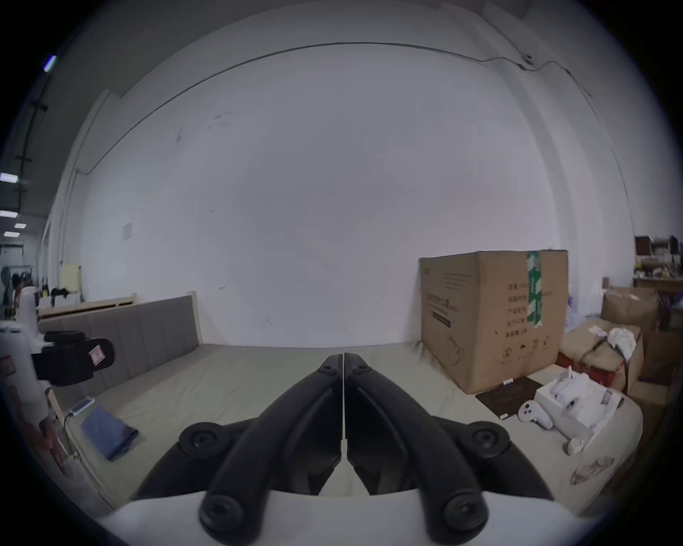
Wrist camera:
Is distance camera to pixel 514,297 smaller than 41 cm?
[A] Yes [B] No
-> B
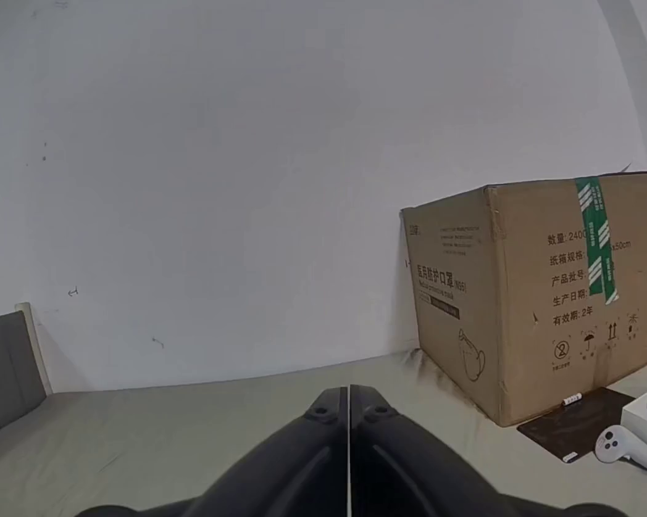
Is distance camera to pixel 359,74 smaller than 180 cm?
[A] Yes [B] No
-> A
